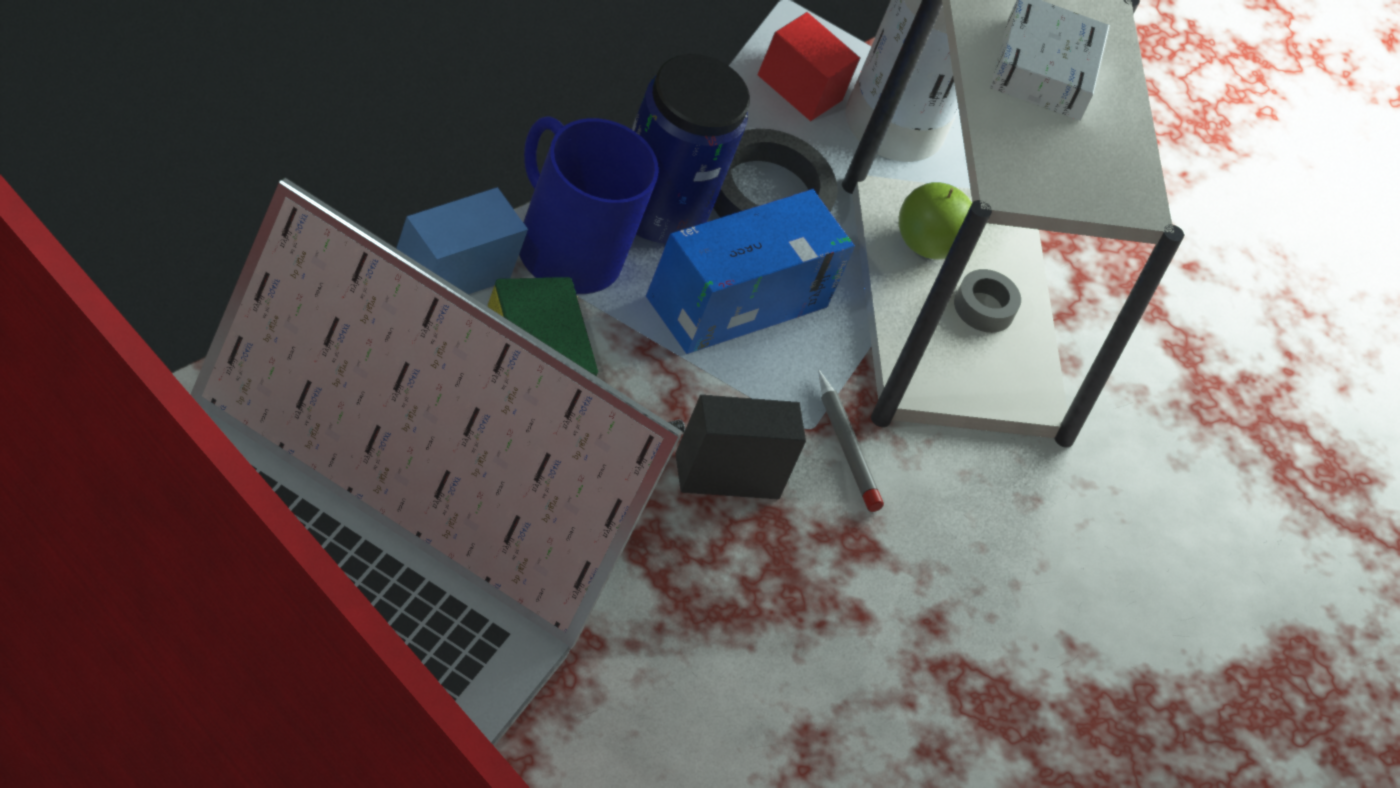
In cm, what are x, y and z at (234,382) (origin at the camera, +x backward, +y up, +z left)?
(-320.5, 0.9, 34.7)

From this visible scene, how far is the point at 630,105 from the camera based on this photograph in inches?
183.84

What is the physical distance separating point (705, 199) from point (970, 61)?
0.256 metres

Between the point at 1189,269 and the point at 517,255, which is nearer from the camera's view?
the point at 517,255

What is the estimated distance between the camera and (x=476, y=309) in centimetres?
308.9

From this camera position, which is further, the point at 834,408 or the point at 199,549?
the point at 834,408

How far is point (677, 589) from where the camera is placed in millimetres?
3255

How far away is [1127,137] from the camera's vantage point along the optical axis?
3315 millimetres

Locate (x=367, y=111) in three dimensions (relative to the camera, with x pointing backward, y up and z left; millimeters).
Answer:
(-4561, 299, 352)

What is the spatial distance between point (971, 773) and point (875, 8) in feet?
5.897

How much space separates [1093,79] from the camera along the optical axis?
3.299m

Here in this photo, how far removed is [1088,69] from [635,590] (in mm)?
531

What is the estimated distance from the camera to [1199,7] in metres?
3.823

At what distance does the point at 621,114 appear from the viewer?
183.37 inches

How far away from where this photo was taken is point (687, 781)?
3.146 m

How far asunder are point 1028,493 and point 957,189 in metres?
0.266

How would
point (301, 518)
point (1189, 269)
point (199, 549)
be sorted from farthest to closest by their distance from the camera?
point (1189, 269) → point (301, 518) → point (199, 549)
